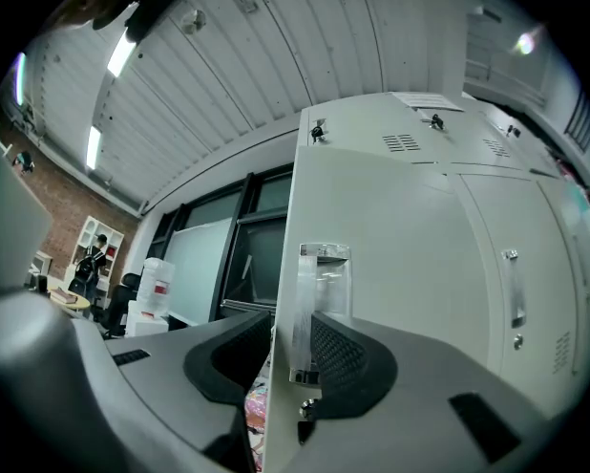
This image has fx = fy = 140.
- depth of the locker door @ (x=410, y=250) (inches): 5.9
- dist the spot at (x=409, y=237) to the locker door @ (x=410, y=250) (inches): 0.7
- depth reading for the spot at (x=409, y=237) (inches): 6.1
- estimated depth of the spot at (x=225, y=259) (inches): 47.3
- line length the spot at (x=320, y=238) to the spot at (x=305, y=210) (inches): 2.1
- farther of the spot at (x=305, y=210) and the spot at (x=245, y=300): spot at (x=245, y=300)
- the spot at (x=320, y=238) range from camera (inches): 7.5
